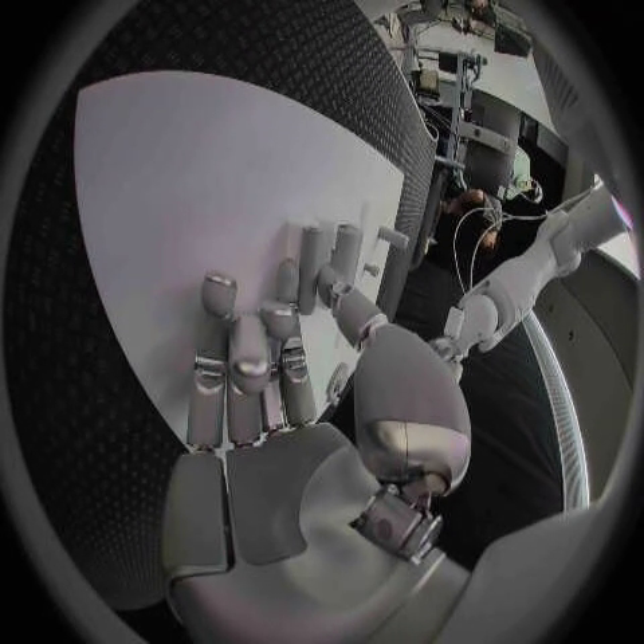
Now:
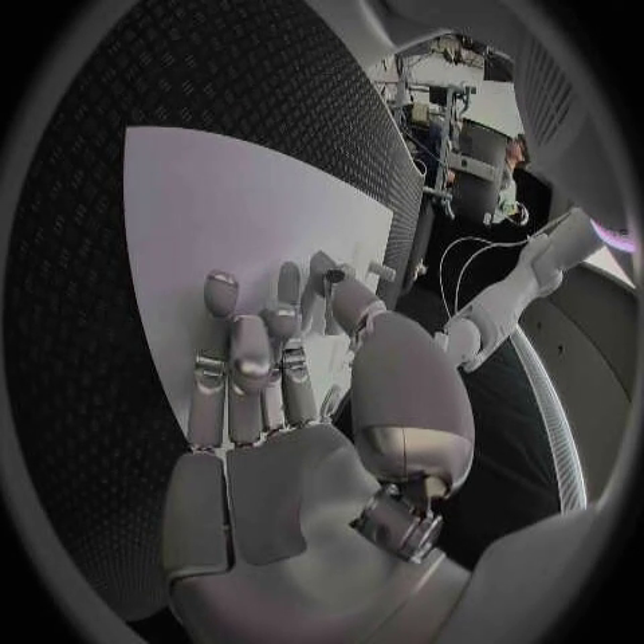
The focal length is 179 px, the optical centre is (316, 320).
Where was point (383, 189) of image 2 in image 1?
[394, 150]
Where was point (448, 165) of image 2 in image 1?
[460, 134]
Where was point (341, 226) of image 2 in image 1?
[345, 183]
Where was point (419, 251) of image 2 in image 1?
[429, 223]
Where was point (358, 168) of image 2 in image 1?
[364, 119]
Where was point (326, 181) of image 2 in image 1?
[326, 129]
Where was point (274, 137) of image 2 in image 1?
[256, 75]
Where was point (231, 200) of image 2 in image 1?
[202, 149]
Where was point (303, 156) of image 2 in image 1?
[295, 97]
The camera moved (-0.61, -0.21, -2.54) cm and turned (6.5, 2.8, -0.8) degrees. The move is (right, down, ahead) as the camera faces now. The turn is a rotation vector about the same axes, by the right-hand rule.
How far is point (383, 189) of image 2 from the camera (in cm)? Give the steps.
In image 1: (394, 150)
Lens distortion: too large to triangulate
Depth: about 25.5 cm
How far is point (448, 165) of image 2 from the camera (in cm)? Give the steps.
In image 1: (460, 134)
Lens distortion: too large to triangulate
Depth: about 78.8 cm
